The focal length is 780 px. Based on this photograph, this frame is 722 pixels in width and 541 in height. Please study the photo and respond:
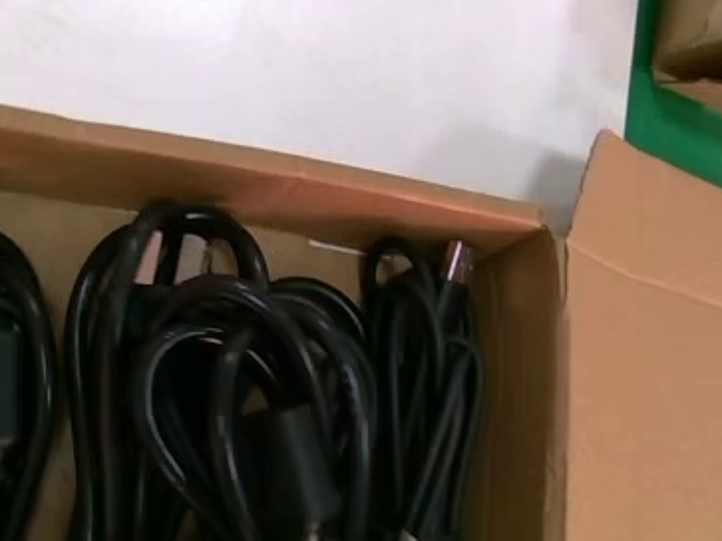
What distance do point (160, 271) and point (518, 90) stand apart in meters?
0.165

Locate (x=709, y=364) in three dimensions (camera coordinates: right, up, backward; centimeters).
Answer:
(12.6, -3.5, -29.5)

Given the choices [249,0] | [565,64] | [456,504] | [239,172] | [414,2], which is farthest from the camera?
[565,64]

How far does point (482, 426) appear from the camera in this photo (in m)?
0.254

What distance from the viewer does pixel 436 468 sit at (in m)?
0.232

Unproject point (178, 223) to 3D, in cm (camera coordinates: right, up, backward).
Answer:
(-5.3, 1.3, -22.0)

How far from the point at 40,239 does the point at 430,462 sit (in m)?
0.136

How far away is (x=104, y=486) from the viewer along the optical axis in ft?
0.574

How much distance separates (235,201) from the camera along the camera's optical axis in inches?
9.23

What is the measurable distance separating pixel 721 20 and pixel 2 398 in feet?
0.944

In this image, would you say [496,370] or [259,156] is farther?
[496,370]

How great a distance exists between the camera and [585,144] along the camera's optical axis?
0.317 meters

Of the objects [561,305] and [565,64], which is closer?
[561,305]

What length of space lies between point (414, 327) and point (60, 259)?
4.41 inches

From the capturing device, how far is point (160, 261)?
219 mm

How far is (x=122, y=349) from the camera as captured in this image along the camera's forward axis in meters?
0.182

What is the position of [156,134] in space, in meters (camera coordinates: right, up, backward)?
(-0.054, 0.036, -0.203)

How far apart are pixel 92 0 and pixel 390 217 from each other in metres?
0.124

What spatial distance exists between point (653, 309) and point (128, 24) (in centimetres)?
20.2

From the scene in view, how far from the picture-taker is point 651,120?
0.336m

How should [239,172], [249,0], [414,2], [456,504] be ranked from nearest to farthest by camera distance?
[239,172] < [456,504] < [249,0] < [414,2]

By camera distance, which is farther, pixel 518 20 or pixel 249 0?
pixel 518 20

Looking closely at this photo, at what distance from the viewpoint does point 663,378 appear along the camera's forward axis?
27.4cm
